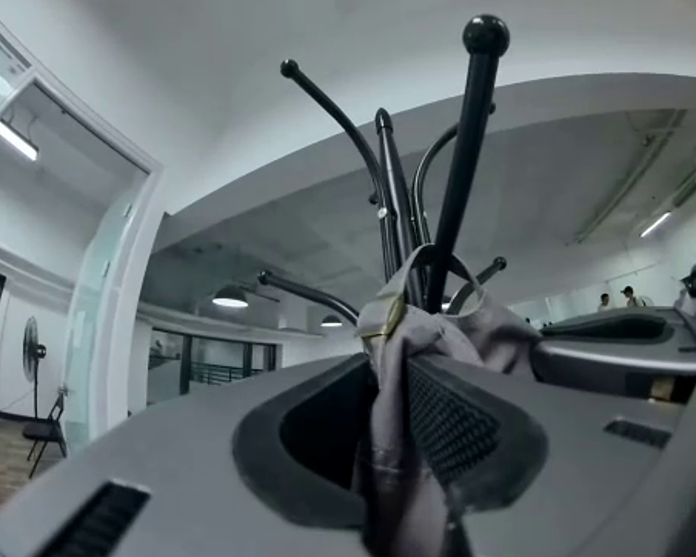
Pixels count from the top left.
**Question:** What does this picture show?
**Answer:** A black coat rack with knobbed arms and a greyish fabric item with a strap stand out in a white-walled indoor space, with grey and black equipment close to your camera.

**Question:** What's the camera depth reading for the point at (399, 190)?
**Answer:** 24.1 cm

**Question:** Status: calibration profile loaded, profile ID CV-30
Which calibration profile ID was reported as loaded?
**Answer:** Profile CV-30

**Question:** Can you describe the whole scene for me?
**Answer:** You are in a large indoor room with white walls, where grey equipment with black recesses fills the foreground and a black coat rack with a greyish strapped fabric item rises behind it. On the left are a glass door, a standing fan and a dark folding chair. Ceiling lights hang in the background, and a few people are visible far off on the right.

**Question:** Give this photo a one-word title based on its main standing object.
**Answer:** Coatrack

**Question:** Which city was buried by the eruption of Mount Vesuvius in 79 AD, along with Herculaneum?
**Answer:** The Roman city of Pompeii was buried by that eruption.

